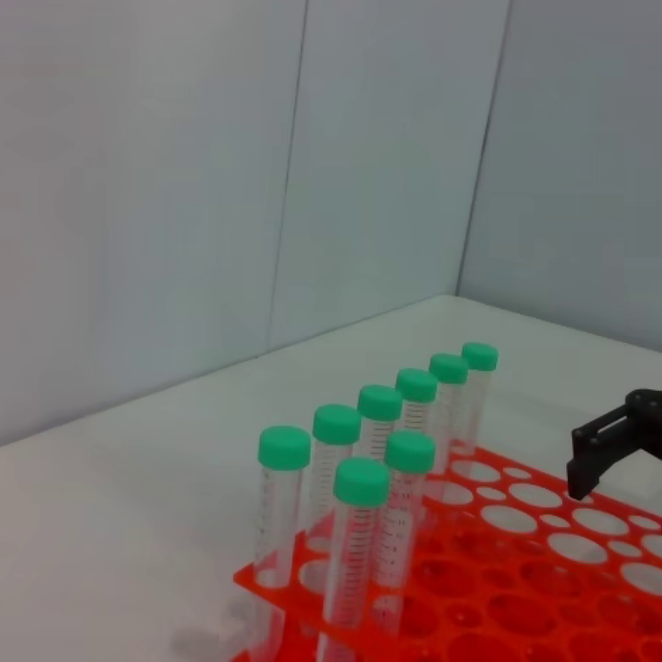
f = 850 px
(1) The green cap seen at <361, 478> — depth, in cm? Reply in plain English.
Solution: Relative to the camera, the green cap seen at <361, 478> sits at a depth of 32.5 cm.
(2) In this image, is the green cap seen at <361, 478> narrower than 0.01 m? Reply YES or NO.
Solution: NO.
